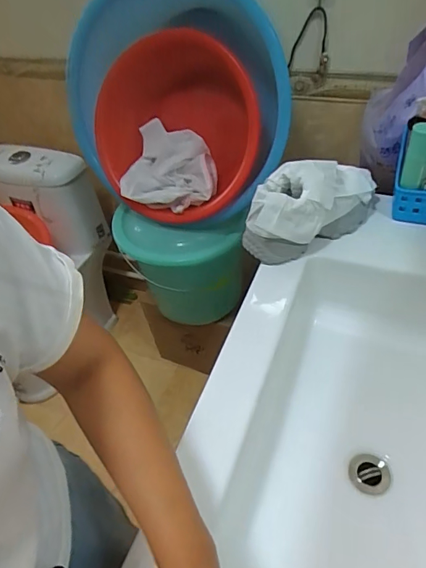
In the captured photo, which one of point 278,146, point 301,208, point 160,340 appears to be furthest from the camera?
point 160,340

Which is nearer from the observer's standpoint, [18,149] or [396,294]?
[396,294]

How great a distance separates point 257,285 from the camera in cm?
80.5

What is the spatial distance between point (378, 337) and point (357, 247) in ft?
0.548

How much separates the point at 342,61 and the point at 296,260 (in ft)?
1.558

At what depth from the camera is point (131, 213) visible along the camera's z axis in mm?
1037

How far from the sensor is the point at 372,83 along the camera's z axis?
856 millimetres

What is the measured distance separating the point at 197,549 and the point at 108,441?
116 millimetres

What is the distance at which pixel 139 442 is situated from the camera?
0.385 metres

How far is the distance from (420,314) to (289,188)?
318 mm

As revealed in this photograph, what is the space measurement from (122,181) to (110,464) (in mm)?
716

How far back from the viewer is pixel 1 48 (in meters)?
0.822

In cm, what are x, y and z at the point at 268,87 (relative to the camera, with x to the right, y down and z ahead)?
(10.7, -38.0, 84.9)

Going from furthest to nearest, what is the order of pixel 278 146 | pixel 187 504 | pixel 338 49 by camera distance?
pixel 278 146 > pixel 338 49 > pixel 187 504

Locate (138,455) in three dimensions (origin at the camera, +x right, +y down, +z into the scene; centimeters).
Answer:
(-6.4, 14.9, 38.0)

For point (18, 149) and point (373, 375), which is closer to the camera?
point (373, 375)

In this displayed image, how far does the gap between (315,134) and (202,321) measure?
578mm

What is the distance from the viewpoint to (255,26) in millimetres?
694

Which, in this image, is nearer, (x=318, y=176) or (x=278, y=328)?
(x=318, y=176)

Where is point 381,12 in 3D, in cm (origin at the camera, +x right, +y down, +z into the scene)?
(25.4, -40.8, 66.0)

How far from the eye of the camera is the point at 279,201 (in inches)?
27.00

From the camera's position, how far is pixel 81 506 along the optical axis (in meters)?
0.516

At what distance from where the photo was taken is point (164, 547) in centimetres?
34.3
